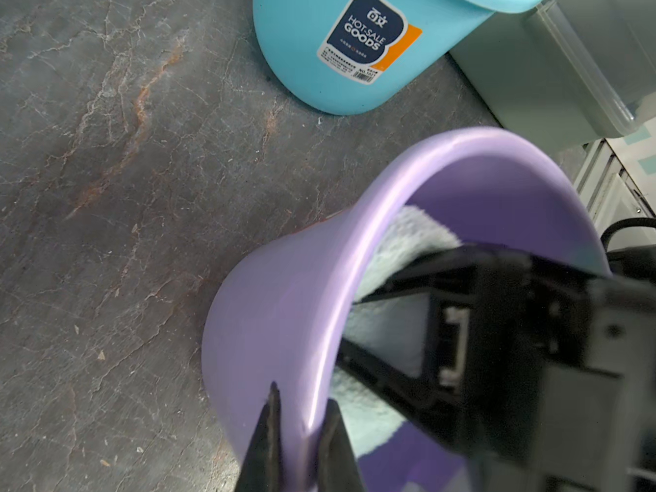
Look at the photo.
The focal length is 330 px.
The distance between the lens and the dark blue sticker is 0.227 metres.
Measured across, the dark blue sticker comes to 0.038 metres.
